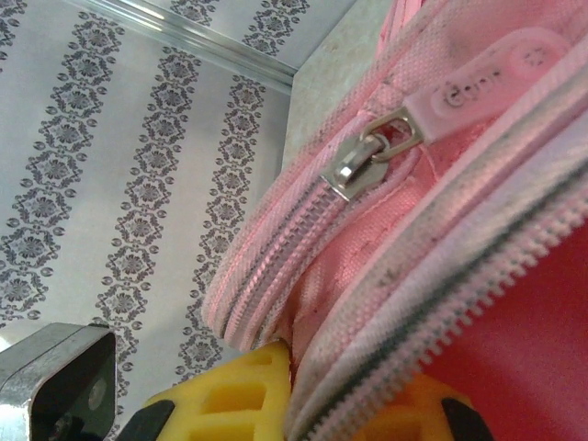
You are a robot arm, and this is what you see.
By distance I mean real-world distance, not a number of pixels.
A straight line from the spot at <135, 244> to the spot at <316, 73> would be 40.1 cm long.
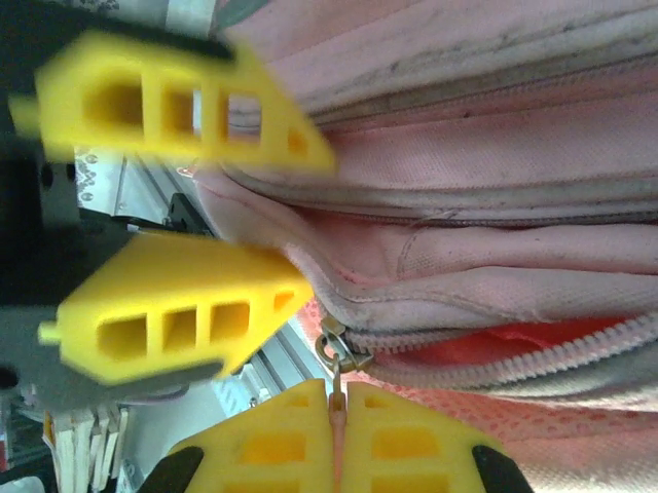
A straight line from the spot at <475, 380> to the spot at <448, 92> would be 6.4 cm long.
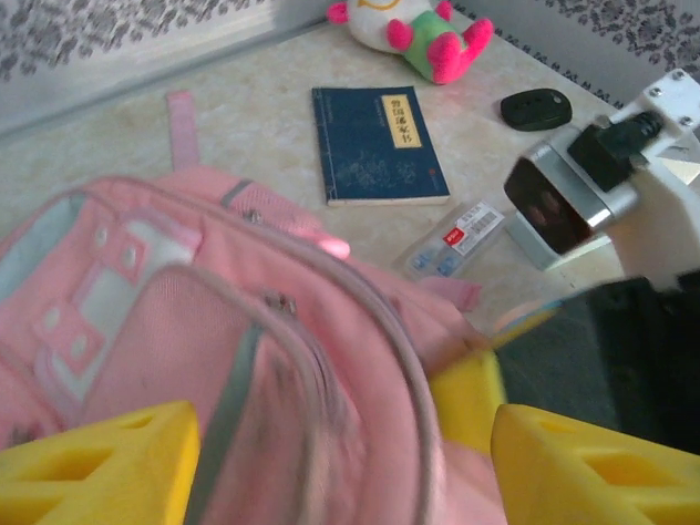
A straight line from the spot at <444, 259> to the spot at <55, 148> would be 41.4 cm long.
